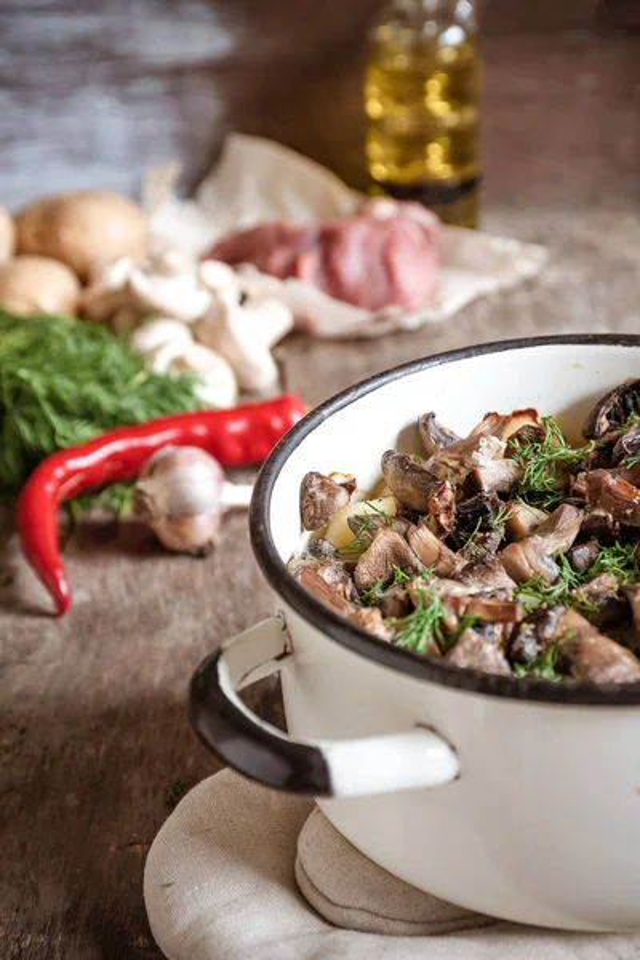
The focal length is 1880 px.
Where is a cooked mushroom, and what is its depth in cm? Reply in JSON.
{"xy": [543, 546], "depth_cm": 67.7}
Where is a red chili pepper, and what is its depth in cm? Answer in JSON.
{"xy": [127, 464], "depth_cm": 98.4}
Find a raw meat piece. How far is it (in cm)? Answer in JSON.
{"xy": [349, 255], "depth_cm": 117.4}
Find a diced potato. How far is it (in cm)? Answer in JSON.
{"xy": [352, 509], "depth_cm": 71.1}
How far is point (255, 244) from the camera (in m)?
1.21
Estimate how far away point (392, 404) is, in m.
0.73
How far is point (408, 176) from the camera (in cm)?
131.0
